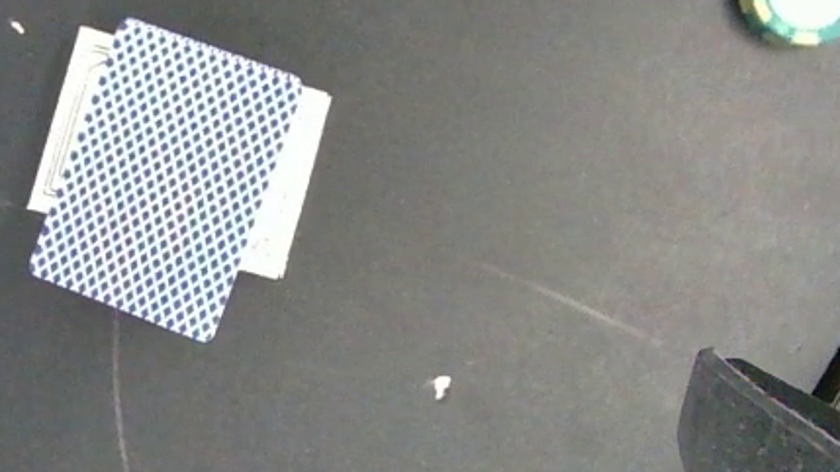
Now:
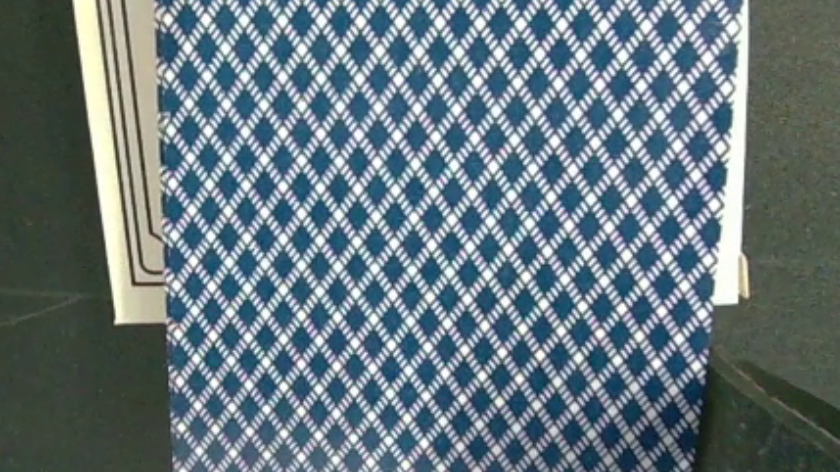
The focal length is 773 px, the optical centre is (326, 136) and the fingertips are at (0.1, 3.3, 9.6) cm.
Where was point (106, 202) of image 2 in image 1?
[43, 161]
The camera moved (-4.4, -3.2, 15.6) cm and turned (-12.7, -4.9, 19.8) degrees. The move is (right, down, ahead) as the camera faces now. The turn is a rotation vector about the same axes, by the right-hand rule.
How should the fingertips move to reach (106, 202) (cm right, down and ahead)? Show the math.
Match in image 1: (43, 161)
Lens distortion: small
Without the rotation = (43, 161) rotated by (12.7, 4.9, -19.8) degrees = (109, 75)
Parallax in y = 75 - 202 = -127 px
Pixels from centre = 75 - 136 = -61 px
Depth = (focal length * move down - pixels from centre * move ahead) / parallax = (773 * (-3.2) - (-61) * 15.6) / (-127) = (-2473.6 - (-951.6)) / (-127) = -1522 / (-127) = 12.0 cm
Right of the camera = (x - centre x) * depth / focal length = (106 - 326) * 12.0 / 773 = -3.4 cm
Down from the camera = (y - centre y) * depth / focal length = (202 - 136) * 12.0 / 773 = 1.0 cm
From the fingertips = (right, down, depth) - fingertips = (-3.4, 1.0, 12.0) - (0.1, 3.3, 9.6) = (-3.5, -2.3, 2.4) cm
Between the fingers? no
